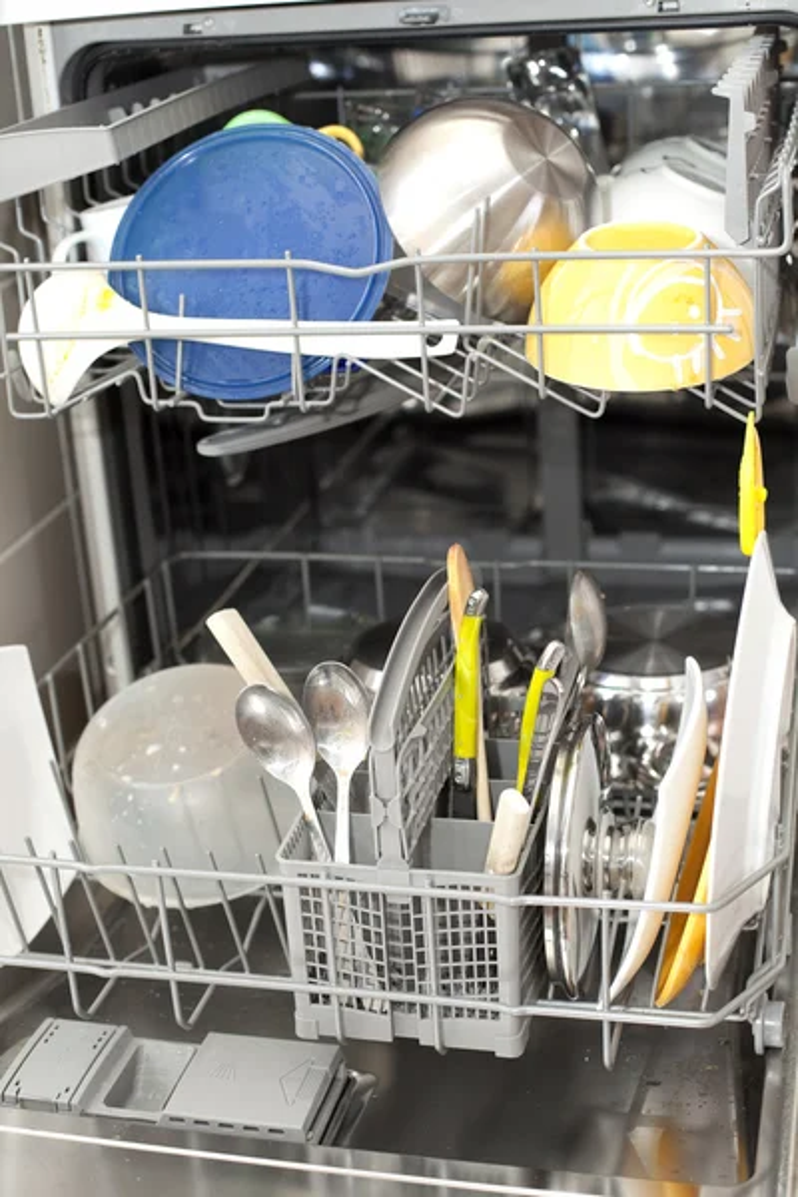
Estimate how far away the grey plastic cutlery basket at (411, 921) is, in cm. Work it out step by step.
Opposite edges: (287, 935), (540, 935)
True size across the view ≈ 14.6 cm
Apparent size = 540 - 287 = 253 px
Focal length ≈ 1590 px
Depth = focal length * true size / apparent size = 1590 * 14.6 / 253 = 91.8 cm
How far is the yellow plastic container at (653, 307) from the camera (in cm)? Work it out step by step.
Opposite edges: (530, 310), (753, 310)
True size across the view ≈ 12.9 cm
Apparent size = 753 - 530 = 223 px
Depth = focal length * true size / apparent size = 1590 * 12.9 / 223 = 92.0 cm
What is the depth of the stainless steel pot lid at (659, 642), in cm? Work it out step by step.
Opposite edges: (606, 640), (735, 633)
True size across the view ≈ 10.2 cm
Apparent size = sqrt((735 - 606)^2 + (640 - 633)^2) = 129 px
Depth = focal length * true size / apparent size = 1590 * 10.2 / 129 = 125.7 cm
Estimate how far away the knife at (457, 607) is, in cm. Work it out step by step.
Opposite edges: (457, 544), (478, 819)
True size across the view ≈ 17.1 cm
Apparent size = sqrt((478 - 457)^2 + (819 - 544)^2) = 276 px
Depth = focal length * true size / apparent size = 1590 * 17.1 / 276 = 98.5 cm
